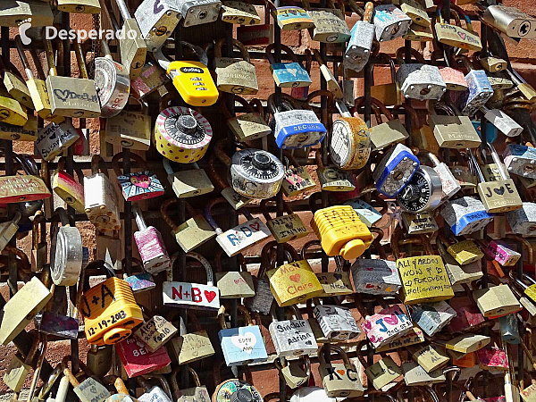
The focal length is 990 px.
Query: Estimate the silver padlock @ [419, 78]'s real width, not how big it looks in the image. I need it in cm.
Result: 4.0
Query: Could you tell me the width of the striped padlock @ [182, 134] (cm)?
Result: 5.1
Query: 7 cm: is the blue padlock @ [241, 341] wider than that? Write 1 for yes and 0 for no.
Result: 0
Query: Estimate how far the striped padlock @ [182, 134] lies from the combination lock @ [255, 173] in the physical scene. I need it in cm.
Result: 7.2
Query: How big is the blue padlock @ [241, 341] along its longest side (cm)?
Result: 5.7
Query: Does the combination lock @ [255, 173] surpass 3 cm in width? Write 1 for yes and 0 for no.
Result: 1
